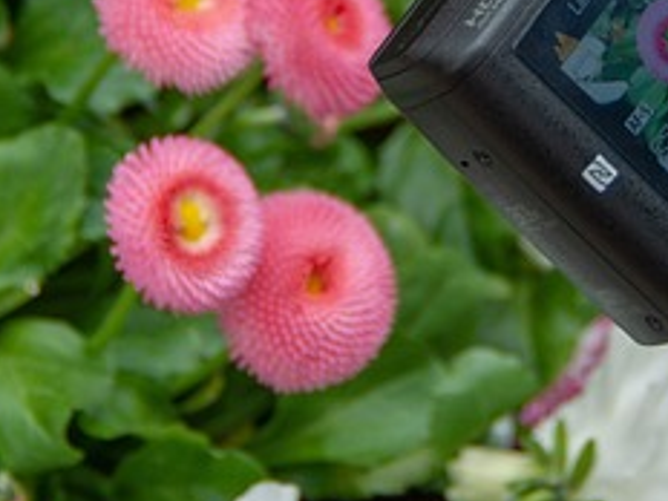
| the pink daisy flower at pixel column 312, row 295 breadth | 40 mm |
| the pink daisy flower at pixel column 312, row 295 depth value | 684 mm |
